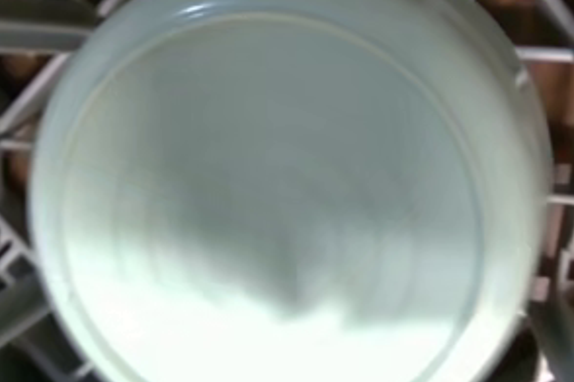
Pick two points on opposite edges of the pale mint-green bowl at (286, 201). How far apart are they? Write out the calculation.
Actual size ≈ 9.6 cm
Edge pixels: (34, 151), (540, 238)
Apparent size = √((540 − 34)² + (238 − 151)²) = 513 px
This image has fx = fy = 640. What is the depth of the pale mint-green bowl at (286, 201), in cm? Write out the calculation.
Distance from the camera = focal length × actual size / apparent size = 640 × 9.6 / 513 = 12.0 cm
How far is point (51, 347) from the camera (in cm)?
22.7
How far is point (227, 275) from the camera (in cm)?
11.7
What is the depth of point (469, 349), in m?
0.115
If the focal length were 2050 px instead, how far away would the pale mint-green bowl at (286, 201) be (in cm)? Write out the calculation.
Distance from the camera = focal length × actual size / apparent size = 2050 × 9.6 / 513 = 38.4 cm
